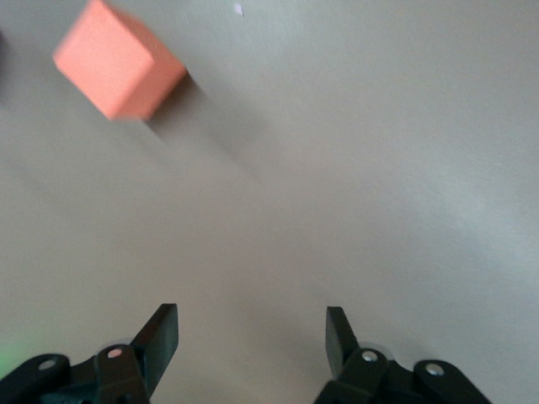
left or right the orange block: Left
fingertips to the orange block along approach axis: 9.6 centimeters
